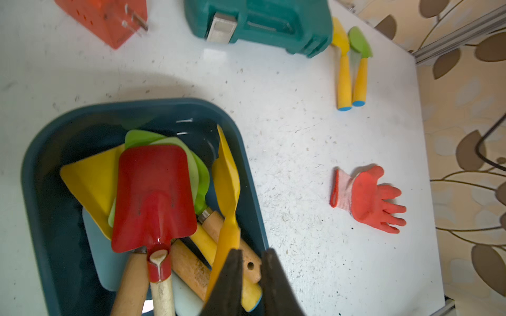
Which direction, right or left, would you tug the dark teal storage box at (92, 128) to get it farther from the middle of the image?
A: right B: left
B
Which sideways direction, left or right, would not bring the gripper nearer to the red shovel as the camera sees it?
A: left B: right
B
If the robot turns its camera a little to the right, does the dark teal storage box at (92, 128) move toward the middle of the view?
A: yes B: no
B
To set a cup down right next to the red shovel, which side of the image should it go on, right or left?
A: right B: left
B
